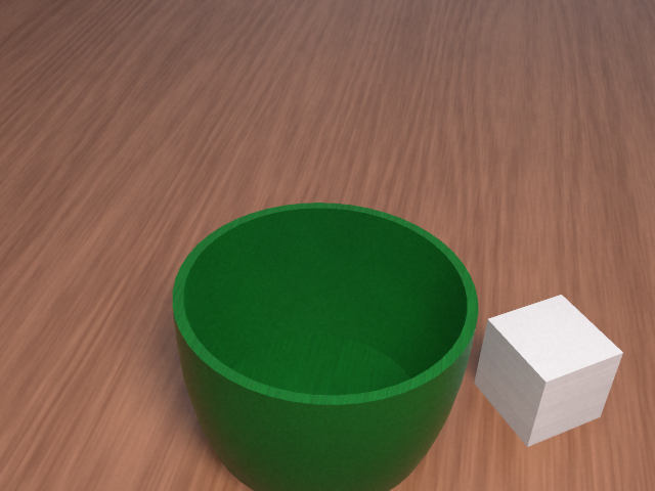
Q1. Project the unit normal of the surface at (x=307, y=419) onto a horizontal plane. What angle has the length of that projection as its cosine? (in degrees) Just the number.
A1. 1

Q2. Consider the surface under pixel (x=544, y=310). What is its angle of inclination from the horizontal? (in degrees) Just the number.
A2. 0

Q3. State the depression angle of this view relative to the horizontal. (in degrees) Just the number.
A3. 38

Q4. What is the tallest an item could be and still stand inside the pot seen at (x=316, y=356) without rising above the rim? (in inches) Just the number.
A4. 3.0

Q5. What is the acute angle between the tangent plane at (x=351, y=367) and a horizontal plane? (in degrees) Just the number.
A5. 0

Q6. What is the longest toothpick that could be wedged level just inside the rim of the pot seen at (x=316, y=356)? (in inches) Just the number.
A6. 4.7

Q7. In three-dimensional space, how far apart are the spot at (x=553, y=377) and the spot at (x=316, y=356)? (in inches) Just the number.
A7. 4.8

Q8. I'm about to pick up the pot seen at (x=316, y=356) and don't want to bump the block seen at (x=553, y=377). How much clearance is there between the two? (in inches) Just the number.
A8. 0.7

